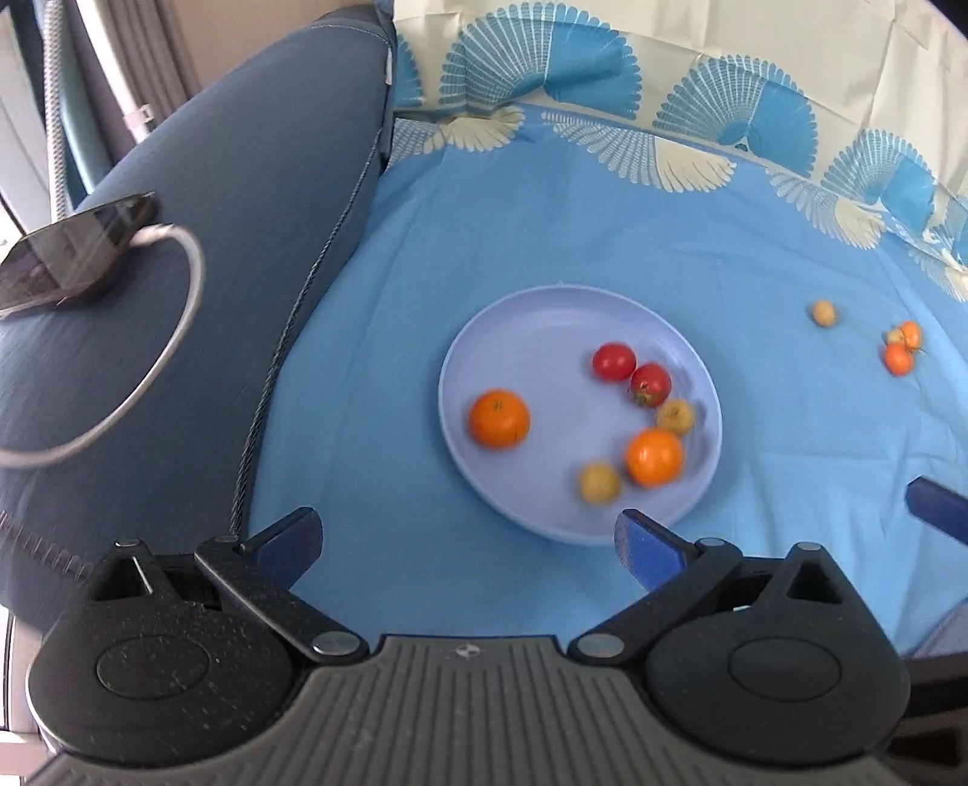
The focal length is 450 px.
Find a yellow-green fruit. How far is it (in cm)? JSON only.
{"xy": [599, 484], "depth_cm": 26.4}
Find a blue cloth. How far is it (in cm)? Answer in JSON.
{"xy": [824, 443], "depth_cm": 28.9}
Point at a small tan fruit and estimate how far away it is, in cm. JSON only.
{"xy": [673, 416], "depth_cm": 28.1}
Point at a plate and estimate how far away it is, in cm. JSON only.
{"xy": [532, 342], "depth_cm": 32.4}
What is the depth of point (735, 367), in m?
0.328
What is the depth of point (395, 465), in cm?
27.8
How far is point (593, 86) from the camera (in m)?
0.448
